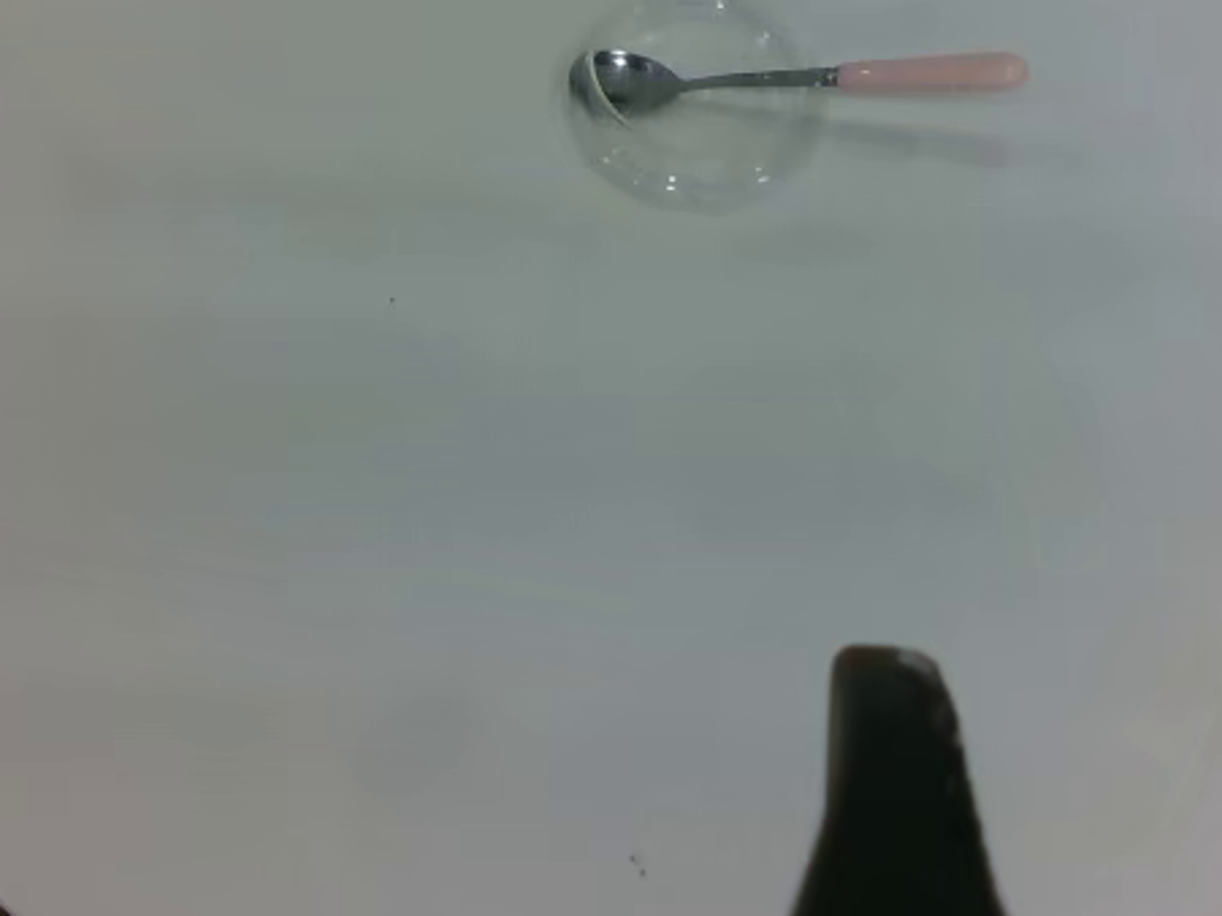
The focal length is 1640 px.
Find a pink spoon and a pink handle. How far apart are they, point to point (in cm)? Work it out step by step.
Pink spoon: pixel (638, 82), depth ≈ 55.7 cm
Pink handle: pixel (938, 74), depth ≈ 52.7 cm
Gap across the image ≈ 9.6 cm
Depth gap = 55.7 − 52.7 = 3.0 cm
Distance = √(gap across the image² + depth gap²) = √(9.6² + 3.0²) = 10.1 cm
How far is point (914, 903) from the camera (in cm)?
9.0
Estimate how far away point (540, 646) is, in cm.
46.5
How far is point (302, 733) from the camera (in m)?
0.451
